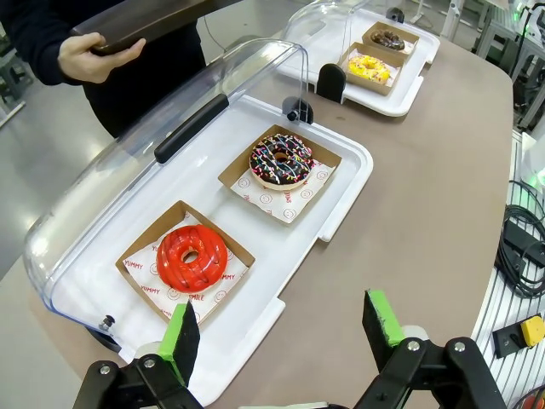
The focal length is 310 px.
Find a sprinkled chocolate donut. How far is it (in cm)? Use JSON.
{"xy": [281, 161], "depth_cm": 45.2}
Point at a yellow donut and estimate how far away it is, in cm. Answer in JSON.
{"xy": [368, 67], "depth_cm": 59.2}
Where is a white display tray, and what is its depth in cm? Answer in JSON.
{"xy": [241, 321], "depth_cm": 36.1}
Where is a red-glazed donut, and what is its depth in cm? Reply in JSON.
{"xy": [193, 276], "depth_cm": 35.8}
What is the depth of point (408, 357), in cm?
8.3
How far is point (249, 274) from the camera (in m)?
0.395
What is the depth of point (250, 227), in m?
0.432
